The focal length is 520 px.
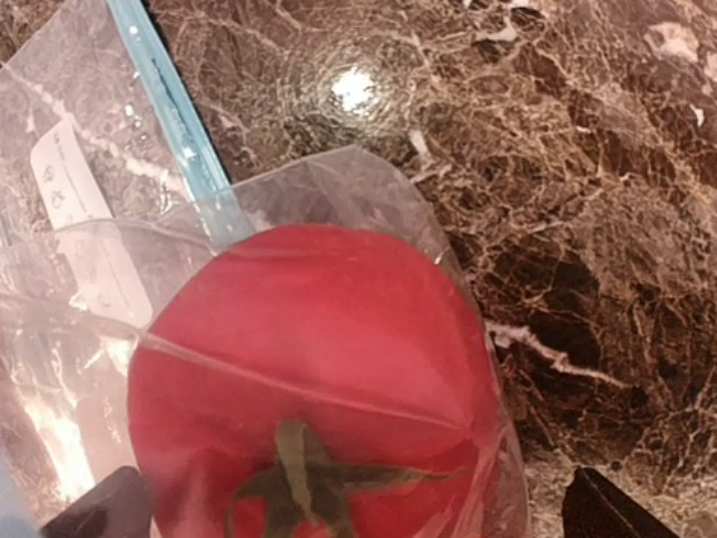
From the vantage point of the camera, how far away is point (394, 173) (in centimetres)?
14.3

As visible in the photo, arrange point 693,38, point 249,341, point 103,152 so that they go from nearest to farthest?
1. point 249,341
2. point 693,38
3. point 103,152

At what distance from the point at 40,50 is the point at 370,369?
0.664ft

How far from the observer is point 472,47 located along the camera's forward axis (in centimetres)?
13.6

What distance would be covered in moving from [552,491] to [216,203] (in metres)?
0.133

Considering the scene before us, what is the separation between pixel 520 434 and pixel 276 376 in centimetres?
8.0

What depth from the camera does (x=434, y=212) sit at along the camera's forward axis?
0.140 m

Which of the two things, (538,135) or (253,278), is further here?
(538,135)

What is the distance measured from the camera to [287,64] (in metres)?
0.151

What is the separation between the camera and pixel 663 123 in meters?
0.122

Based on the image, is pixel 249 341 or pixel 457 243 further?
pixel 457 243

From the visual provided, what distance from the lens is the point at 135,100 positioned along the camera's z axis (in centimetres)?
16.7

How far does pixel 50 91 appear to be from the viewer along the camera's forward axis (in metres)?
0.180

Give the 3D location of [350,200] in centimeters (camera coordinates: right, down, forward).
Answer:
(-0.2, -1.9, 14.6)

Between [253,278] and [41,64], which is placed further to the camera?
[41,64]

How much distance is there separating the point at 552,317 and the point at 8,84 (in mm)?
238

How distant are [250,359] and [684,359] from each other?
0.372 feet

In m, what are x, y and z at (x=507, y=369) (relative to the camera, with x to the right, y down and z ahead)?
(0.040, 0.027, 0.136)

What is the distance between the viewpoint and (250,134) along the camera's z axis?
0.155 metres

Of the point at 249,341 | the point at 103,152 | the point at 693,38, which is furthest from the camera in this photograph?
the point at 103,152

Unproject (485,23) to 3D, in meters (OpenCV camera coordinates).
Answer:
(0.037, -0.070, 0.135)

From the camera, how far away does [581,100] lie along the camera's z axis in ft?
0.421
